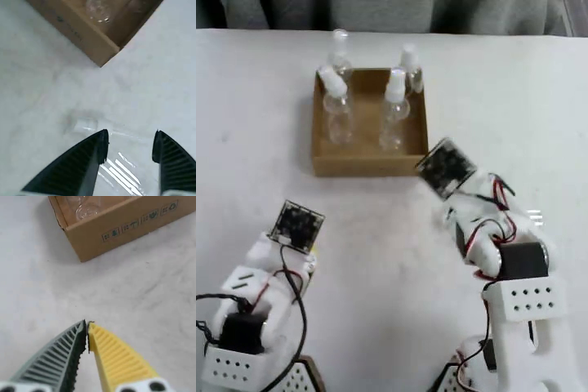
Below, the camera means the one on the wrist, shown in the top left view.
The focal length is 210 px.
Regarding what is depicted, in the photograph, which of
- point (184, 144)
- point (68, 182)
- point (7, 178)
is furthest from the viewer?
point (184, 144)

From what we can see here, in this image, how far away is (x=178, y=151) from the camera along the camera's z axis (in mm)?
104

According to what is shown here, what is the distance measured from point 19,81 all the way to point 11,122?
0.040 m

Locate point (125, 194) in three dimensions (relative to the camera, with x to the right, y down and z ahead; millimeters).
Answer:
(32, 111, 240)

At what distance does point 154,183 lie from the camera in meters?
0.255

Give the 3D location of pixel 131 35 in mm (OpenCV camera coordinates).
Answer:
(39, -74, 248)

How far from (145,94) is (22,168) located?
0.535ft

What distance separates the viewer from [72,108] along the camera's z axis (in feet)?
0.768

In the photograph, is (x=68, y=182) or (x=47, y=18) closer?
(x=68, y=182)

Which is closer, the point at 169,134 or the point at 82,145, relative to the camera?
the point at 82,145

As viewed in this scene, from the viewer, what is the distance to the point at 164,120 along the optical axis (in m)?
0.275

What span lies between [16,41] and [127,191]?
204mm

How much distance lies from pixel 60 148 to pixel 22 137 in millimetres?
39

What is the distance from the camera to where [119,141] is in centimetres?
24.7

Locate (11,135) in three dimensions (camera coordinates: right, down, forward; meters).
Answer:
(-0.081, 0.036, 0.209)

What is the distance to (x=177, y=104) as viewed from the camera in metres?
0.287

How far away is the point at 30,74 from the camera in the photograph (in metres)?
0.225

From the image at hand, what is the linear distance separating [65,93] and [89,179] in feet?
0.471

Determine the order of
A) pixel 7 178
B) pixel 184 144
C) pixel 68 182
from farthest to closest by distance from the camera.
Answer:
pixel 184 144 → pixel 7 178 → pixel 68 182

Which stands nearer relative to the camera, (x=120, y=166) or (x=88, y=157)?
(x=88, y=157)

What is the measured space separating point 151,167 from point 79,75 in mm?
143

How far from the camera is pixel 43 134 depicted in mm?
219

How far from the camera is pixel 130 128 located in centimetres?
25.5
